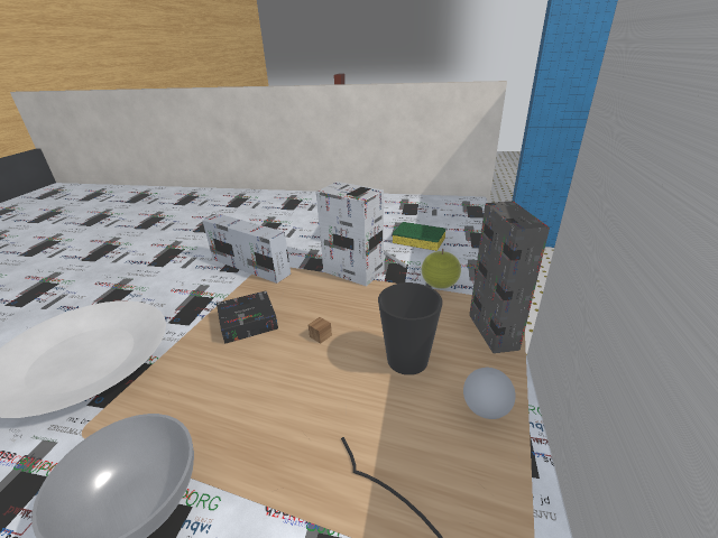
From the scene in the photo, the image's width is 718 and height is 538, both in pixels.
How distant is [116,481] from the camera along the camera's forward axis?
0.384 m

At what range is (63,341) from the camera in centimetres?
58.0

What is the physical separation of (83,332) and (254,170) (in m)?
0.700

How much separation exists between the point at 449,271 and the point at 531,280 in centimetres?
17.5

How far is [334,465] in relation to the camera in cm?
39.6

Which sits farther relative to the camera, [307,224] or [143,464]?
[307,224]

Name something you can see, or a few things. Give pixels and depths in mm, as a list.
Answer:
- bowl (117, 481): 384 mm
- sponge (419, 235): 802 mm
- plate (76, 355): 550 mm
- ball (489, 392): 409 mm

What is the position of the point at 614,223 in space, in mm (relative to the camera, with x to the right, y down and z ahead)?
(512, -91, 757)

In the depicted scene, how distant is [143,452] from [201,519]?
0.102m

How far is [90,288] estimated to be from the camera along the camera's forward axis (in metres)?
0.716

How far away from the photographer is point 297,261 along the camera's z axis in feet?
2.549

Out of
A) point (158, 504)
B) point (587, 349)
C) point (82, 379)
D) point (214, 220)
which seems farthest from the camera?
point (587, 349)

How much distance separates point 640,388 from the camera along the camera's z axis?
24.68 inches

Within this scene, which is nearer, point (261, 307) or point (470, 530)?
point (470, 530)

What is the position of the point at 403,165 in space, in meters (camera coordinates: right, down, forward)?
(0.124, -0.291, 1.061)

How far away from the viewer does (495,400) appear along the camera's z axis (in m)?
0.407

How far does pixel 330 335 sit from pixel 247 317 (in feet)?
0.424

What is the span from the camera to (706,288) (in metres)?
0.493
